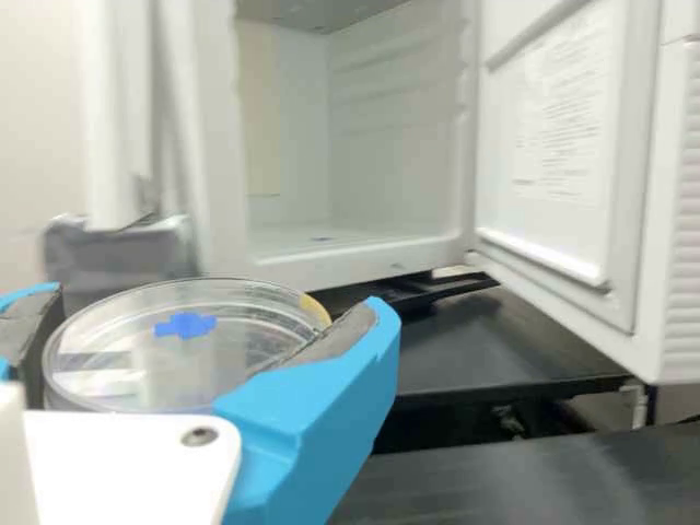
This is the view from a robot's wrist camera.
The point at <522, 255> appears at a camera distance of 39.7 cm.
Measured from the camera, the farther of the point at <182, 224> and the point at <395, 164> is the point at <395, 164>.
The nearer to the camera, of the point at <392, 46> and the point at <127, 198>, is the point at <127, 198>.
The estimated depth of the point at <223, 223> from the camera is 37.9 cm.
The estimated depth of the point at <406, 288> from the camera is 52.3 cm.
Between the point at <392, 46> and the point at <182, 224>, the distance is 39.2 cm.
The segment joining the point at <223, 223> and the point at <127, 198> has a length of 7.0 cm.
